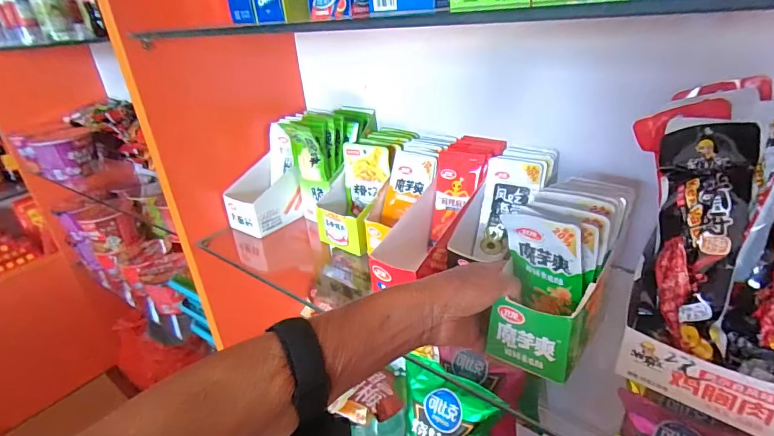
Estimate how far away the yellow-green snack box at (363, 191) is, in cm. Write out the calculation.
Opposite edges: (391, 128), (338, 249)
Actual size ~ 21.8 cm
Size in the image = sqrt((391 - 338)**2 + (249 - 128)**2) = 132 px
Focal length ~ 420 px
Depth = focal length * actual size / size in the image = 420 * 21.8 / 132 = 69.4 cm
